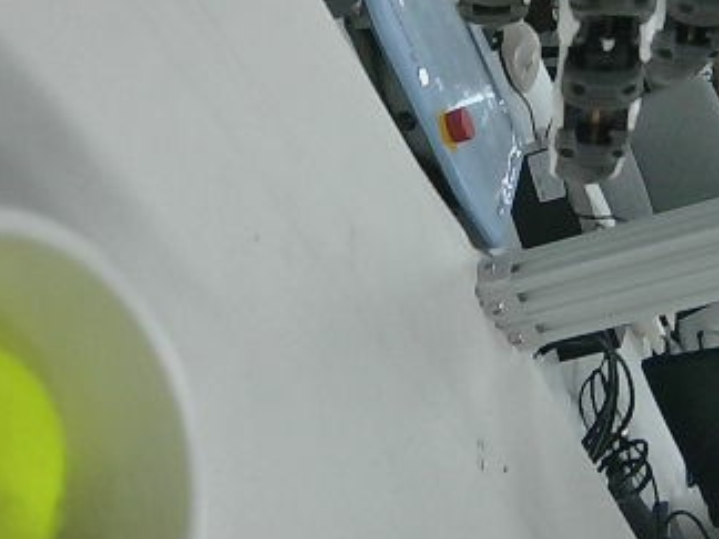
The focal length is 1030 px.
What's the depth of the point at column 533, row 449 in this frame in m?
Roughly 0.719 metres
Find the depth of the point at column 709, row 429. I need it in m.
Roughly 1.013 metres
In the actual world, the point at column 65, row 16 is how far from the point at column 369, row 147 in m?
Roughly 0.243 metres
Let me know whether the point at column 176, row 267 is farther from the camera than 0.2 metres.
Yes
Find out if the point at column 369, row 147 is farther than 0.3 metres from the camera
Yes
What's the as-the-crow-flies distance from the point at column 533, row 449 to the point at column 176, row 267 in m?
Roughly 0.393 metres
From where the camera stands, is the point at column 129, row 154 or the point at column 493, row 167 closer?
The point at column 129, row 154
